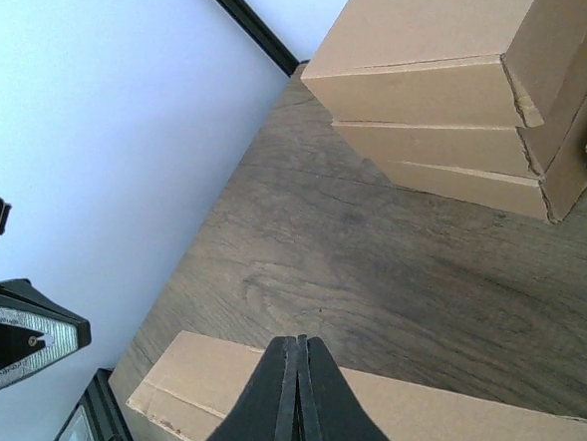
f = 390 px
The z-distance from the camera to the wooden table at pixel (372,268) is 17.1 inches.
The depth of the white wall at pixel (94,129) is 25.7 inches.
The camera depth at the stacked boxes at pixel (441,79) is 9.9 inches.
From the viewpoint of this photo, the paper box at pixel (471,422) is 5.6 inches away.
Relative to the camera, the point at (390,406) sits at a depth of 6.4 inches.
Comparing the point at (553,127) and the point at (92,299), the smaller distance from the camera belongs to the point at (553,127).
Between the point at (323,98) and the point at (326,137), the object deeper in the scene is the point at (326,137).
In camera coordinates, the point at (69,66) has a depth of 24.2 inches.
